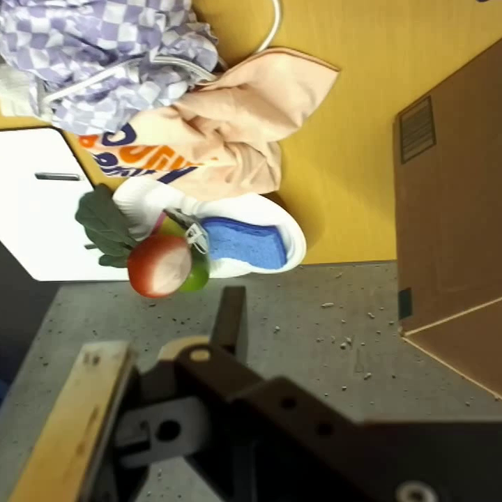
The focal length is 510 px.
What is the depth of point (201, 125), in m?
0.49
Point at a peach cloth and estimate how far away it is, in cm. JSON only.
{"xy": [217, 130], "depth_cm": 52.3}
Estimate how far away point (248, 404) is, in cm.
9.0
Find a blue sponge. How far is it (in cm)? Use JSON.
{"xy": [249, 242], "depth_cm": 66.6}
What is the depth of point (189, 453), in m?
0.12
